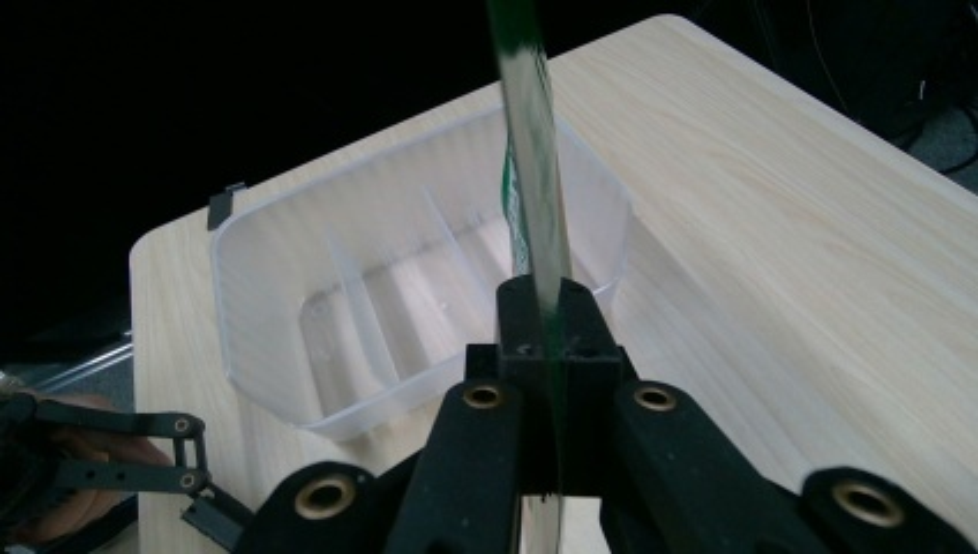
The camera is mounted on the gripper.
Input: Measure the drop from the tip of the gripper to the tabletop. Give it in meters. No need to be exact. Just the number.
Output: 0.21
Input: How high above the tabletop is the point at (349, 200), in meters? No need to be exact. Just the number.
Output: 0.07
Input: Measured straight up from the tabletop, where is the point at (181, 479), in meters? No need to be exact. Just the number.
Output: 0.11
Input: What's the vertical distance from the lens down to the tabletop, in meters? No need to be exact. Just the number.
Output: 0.30
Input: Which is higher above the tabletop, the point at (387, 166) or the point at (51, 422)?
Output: point at (51, 422)
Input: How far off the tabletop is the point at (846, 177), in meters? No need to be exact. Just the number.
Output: 0.00
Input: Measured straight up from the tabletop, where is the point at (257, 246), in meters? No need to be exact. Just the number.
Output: 0.07
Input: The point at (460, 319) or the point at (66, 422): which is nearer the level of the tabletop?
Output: point at (460, 319)
